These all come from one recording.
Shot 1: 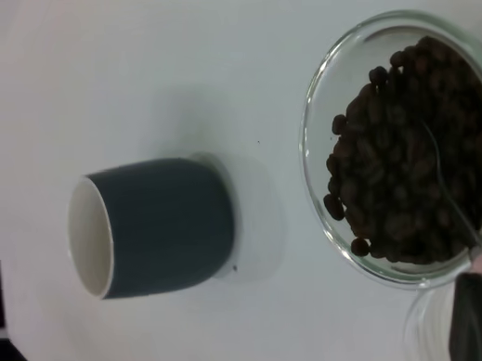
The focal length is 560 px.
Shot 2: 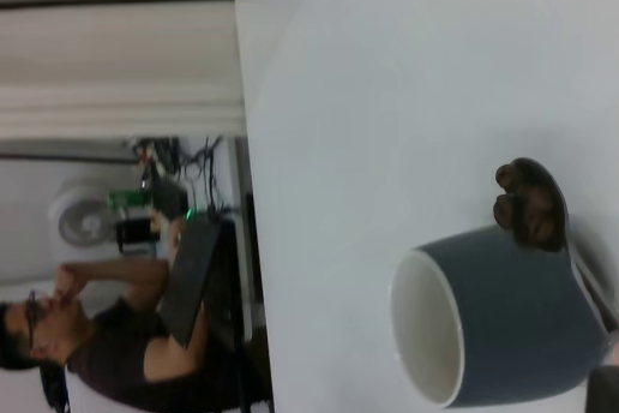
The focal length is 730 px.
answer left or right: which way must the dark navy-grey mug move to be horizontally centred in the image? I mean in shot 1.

right

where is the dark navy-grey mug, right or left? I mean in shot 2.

right

